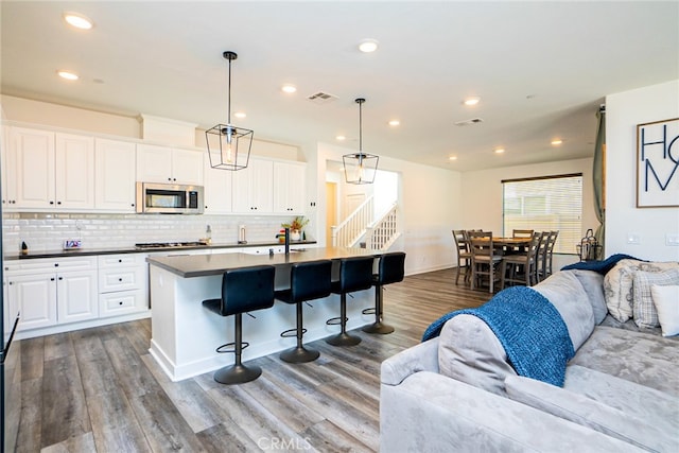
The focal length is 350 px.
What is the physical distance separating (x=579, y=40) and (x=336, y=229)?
6.65 meters

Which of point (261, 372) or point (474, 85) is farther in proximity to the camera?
point (474, 85)

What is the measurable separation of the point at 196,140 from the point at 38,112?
185 cm

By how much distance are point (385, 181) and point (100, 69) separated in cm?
722

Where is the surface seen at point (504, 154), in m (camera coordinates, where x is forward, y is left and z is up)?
(7.25, -3.44, 1.51)

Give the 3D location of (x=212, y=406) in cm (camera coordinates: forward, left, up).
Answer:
(241, 88, -125)

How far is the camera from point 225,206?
5.43 m

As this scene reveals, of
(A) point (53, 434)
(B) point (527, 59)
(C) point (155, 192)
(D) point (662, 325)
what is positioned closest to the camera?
(A) point (53, 434)

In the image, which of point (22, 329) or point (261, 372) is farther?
point (22, 329)

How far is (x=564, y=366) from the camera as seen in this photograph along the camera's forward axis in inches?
74.7

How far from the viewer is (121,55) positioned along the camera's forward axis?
2930 mm

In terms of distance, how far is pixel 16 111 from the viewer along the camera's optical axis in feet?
13.0

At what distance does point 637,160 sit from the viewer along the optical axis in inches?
144

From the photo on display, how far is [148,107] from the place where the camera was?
4297mm

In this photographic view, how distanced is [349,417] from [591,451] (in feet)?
5.17

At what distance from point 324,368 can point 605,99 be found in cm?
426

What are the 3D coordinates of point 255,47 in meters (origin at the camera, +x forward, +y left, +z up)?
(2.80, 0.68, 1.44)

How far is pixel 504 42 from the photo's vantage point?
8.96ft

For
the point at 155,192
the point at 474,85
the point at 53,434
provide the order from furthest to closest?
1. the point at 155,192
2. the point at 474,85
3. the point at 53,434

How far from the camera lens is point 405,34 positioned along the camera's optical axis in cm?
260

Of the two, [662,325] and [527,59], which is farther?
[527,59]

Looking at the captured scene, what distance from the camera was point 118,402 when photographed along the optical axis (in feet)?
8.06

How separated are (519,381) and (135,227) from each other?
5.03m
